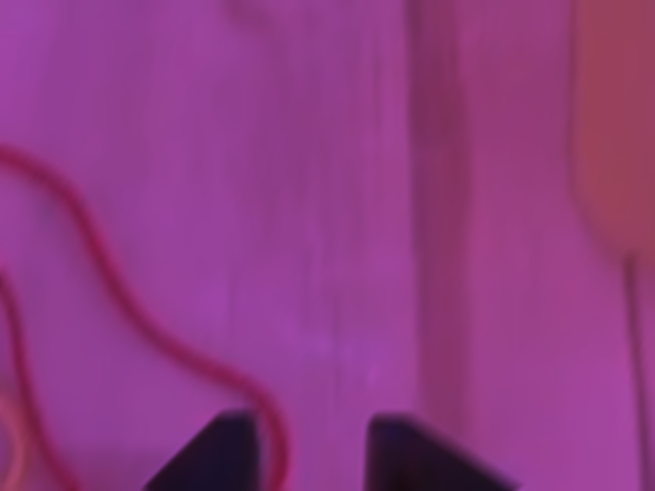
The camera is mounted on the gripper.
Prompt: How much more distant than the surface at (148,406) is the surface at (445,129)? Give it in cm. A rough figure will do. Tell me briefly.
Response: Roughly 3 centimeters farther from the camera.

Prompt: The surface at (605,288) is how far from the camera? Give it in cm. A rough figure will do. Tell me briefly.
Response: Looks like 21 centimeters.

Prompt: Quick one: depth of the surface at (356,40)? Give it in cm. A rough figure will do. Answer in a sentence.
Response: I'd estimate 21 centimeters.

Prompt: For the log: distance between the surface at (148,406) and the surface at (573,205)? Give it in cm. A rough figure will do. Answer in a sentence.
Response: It's about 9 centimeters.

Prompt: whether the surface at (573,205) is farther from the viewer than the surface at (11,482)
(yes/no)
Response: Yes.

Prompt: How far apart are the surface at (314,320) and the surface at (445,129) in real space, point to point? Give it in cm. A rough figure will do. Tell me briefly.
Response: approx 5 centimeters

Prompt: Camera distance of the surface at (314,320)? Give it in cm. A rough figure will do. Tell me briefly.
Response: 19 centimeters, roughly.

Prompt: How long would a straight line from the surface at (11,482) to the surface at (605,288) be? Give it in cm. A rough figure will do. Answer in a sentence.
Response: I get 12 centimeters.

